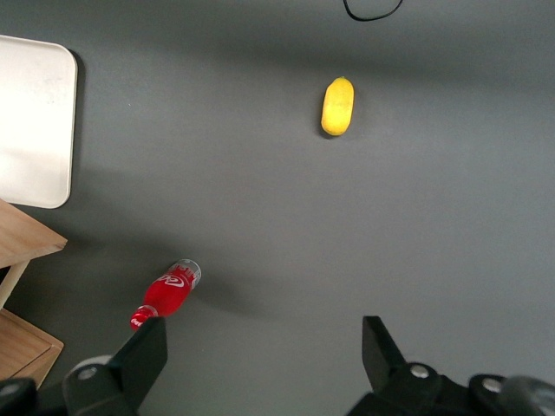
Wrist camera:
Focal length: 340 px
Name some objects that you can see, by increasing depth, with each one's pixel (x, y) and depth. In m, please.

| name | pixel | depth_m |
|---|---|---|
| red soda bottle | [166, 295] | 0.461 |
| yellow fruit | [337, 109] | 0.508 |
| white tray | [38, 79] | 0.546 |
| wooden shelf | [26, 350] | 0.556 |

